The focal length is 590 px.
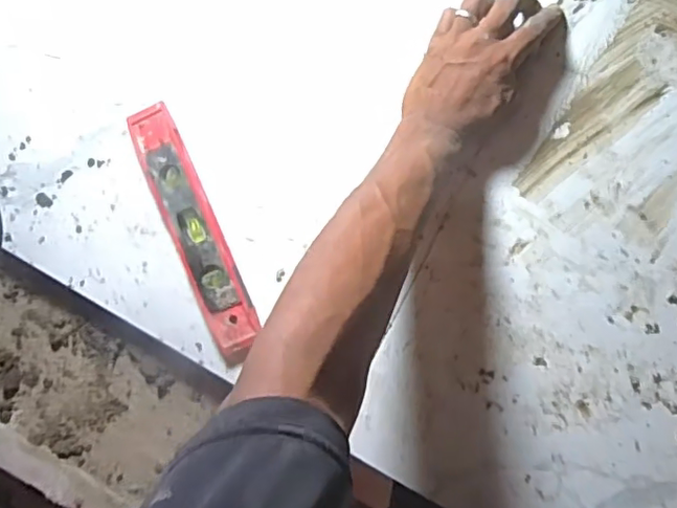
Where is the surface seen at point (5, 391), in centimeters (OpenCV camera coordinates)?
(-31.4, 12.4, 60.2)

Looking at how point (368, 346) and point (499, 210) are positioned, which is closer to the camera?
point (368, 346)

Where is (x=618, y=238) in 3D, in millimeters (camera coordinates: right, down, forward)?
(229, -15, 473)

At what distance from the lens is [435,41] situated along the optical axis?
17.92 inches

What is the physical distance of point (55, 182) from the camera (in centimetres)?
54.6

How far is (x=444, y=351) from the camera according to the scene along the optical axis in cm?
50.7

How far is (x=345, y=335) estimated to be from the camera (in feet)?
1.067

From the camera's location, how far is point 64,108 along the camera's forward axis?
20.98 inches

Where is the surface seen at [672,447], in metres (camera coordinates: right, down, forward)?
(0.266, 0.149, 0.486)

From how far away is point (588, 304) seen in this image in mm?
484

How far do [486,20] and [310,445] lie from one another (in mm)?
329

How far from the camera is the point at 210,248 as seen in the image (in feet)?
1.690

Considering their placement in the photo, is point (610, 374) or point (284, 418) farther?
point (610, 374)

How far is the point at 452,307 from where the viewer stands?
50.3 centimetres

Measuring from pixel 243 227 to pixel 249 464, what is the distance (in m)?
0.283

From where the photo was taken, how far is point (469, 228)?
494 mm

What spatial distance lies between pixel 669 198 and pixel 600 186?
5.4 cm

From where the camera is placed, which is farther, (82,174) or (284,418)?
(82,174)

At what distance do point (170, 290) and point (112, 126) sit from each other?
15.7cm

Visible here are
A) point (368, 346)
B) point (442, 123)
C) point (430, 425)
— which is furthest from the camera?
point (430, 425)

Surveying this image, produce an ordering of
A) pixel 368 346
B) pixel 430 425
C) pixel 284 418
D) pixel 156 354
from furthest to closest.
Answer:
pixel 156 354
pixel 430 425
pixel 368 346
pixel 284 418

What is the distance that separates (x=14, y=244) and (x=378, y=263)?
15.06 inches

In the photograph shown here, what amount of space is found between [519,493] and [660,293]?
0.199 meters
